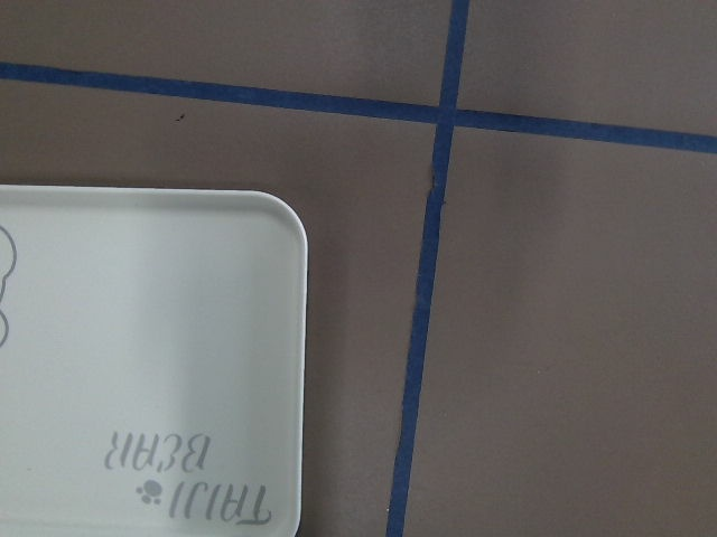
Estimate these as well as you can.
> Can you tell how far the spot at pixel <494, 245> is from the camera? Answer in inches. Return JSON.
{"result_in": 12.3}
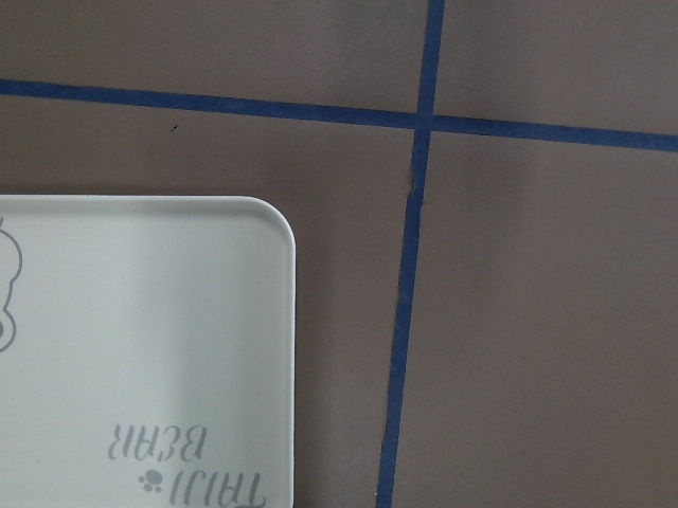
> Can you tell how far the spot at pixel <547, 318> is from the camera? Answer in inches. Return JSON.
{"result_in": 12.3}
